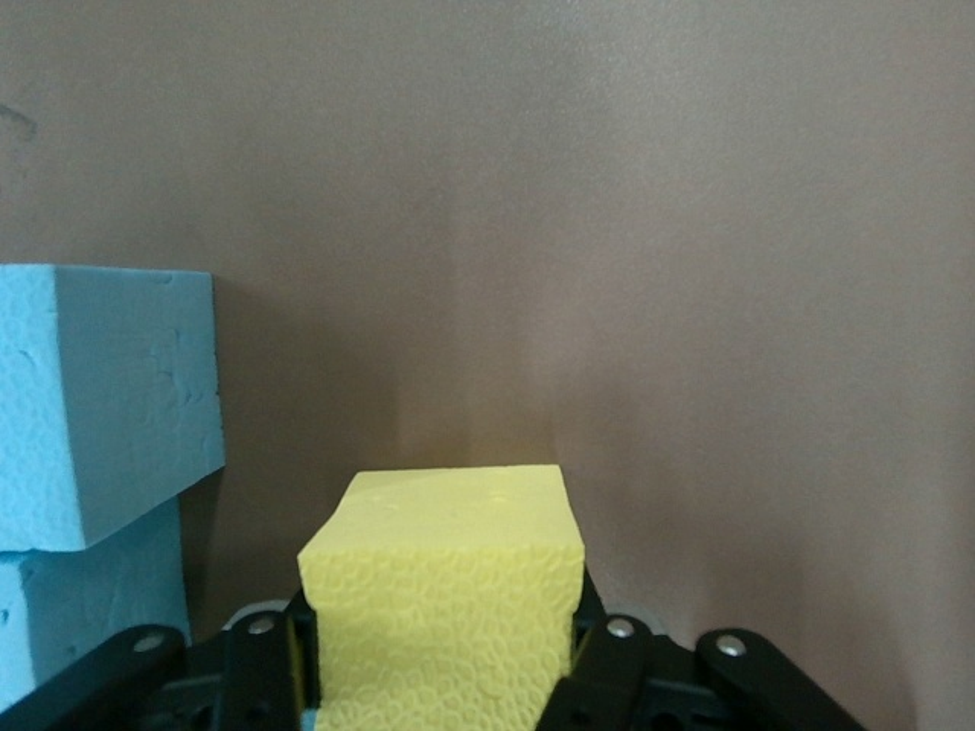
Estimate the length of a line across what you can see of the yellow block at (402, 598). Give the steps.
Actual size: about 5.7 cm
Endpoints: (308, 598), (578, 598)
Size in pixels = 578 - 308 = 270 px
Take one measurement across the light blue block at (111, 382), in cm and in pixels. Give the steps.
Actual size: about 5.9 cm
Endpoints: (111, 270), (111, 532)
Size in pixels = 532 - 270 = 262 px
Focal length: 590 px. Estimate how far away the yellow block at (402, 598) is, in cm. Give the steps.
Depth = focal length * actual size / size in pixels = 590 * 5.7 / 270 = 12.5 cm
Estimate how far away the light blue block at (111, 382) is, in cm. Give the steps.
Depth = focal length * actual size / size in pixels = 590 * 5.9 / 262 = 13.3 cm
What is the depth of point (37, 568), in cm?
12.8
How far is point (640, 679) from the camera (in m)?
0.097
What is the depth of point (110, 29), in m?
0.165
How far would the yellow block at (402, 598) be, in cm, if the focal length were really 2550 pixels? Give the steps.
Depth = focal length * actual size / size in pixels = 2550 * 5.7 / 270 = 53.8 cm
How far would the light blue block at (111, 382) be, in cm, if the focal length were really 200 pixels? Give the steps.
Depth = focal length * actual size / size in pixels = 200 * 5.9 / 262 = 4.5 cm
